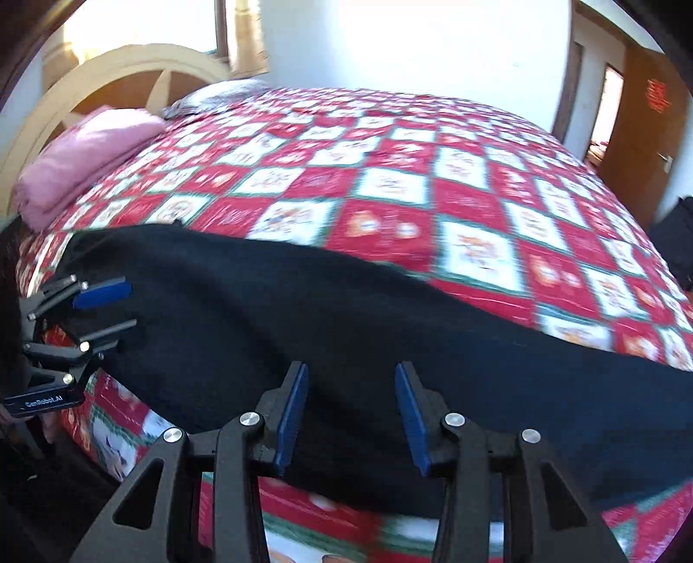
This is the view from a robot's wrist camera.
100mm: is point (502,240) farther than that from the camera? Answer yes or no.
yes

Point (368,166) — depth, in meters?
Close to 0.341m.

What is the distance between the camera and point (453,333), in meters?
The camera is 0.163m from point (453,333).

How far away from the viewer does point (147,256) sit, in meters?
The depth is 0.206m.

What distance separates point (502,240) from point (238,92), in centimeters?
Estimated: 141.1cm.

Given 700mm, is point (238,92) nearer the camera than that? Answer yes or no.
no

